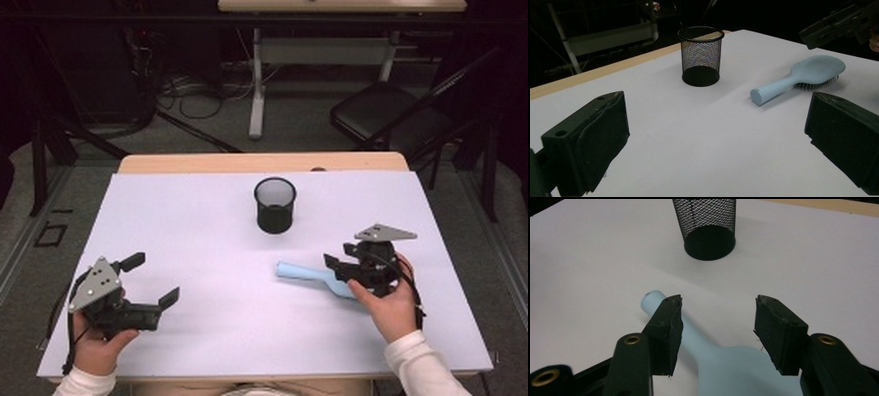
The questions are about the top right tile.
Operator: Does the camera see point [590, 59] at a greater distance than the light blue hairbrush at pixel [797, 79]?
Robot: Yes
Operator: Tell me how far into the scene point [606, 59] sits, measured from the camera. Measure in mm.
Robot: 1992 millimetres
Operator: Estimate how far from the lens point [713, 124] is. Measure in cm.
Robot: 29.7 centimetres
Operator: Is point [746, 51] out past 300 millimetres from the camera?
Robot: Yes
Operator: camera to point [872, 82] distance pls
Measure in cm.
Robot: 40.3 centimetres
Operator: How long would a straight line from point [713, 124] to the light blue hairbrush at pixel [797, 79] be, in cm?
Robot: 18.8 centimetres
